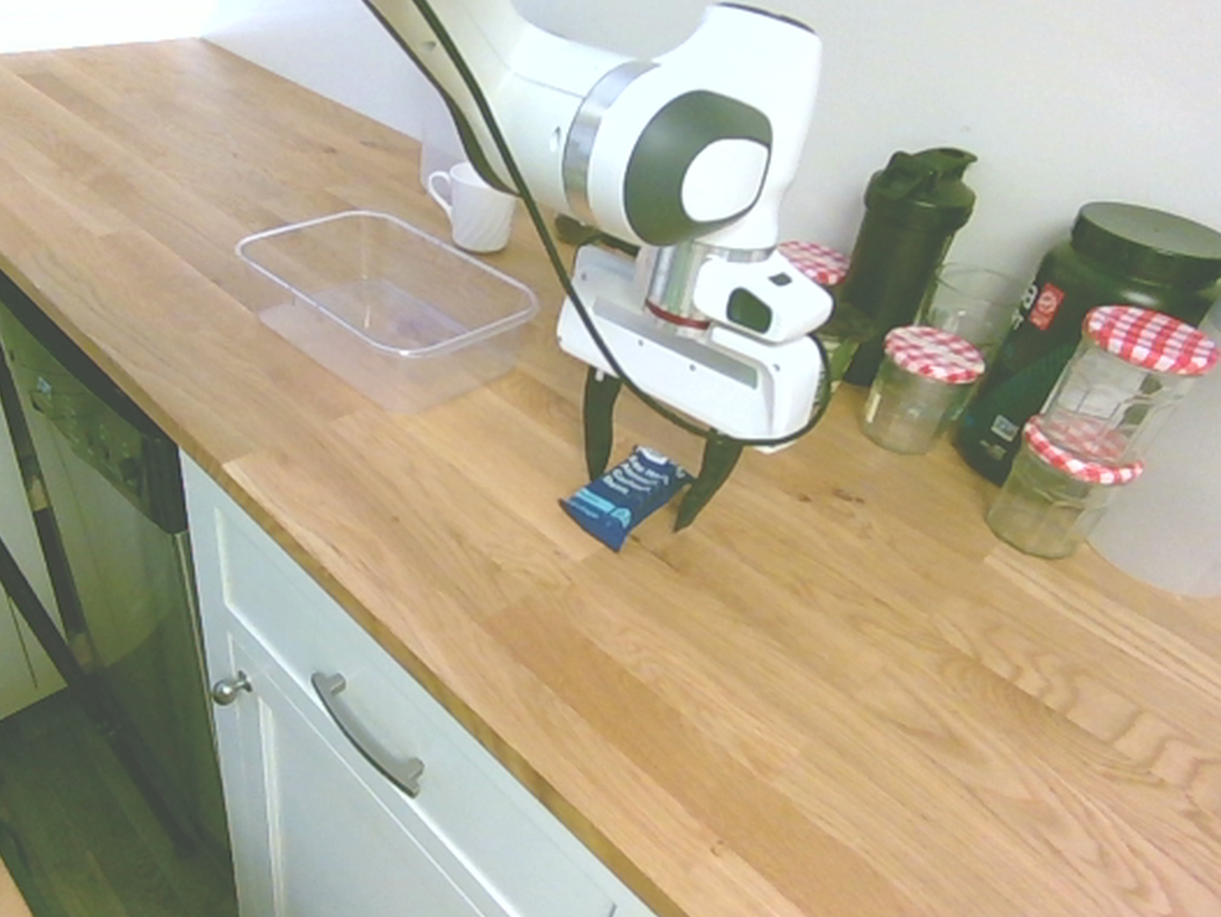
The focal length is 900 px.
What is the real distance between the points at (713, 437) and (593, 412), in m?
0.108
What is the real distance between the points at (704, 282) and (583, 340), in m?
0.131
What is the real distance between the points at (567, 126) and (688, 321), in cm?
16.5
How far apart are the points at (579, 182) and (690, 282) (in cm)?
11.6
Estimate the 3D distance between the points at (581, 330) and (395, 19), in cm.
28.1
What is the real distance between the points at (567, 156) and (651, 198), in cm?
5.6
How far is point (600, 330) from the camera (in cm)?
66.8
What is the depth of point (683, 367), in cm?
62.5
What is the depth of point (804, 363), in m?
0.571
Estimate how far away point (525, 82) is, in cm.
51.9
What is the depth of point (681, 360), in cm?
62.4
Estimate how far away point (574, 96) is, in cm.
49.5
